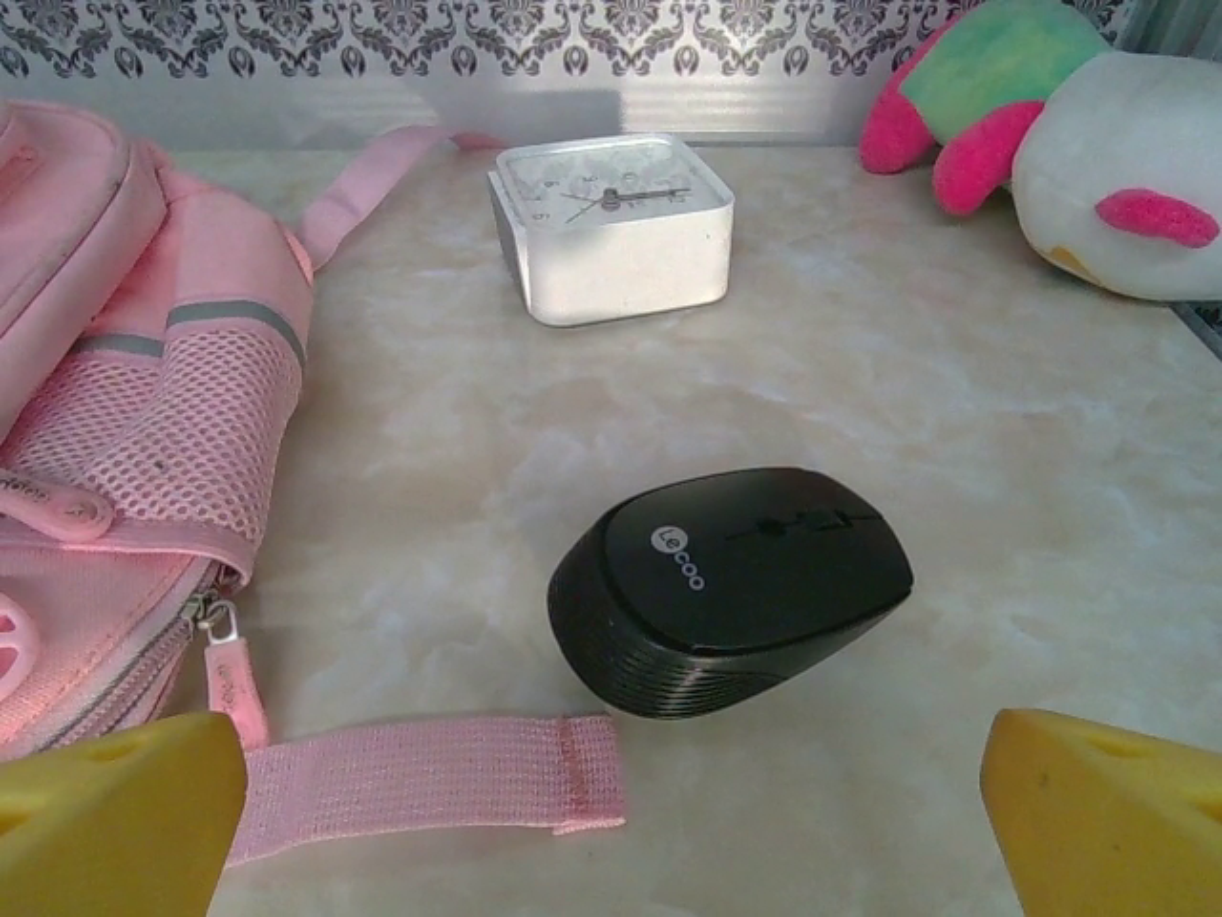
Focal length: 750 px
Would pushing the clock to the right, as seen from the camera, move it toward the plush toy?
yes
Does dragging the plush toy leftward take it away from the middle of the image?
no
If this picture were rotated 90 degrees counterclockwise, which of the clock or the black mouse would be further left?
the clock
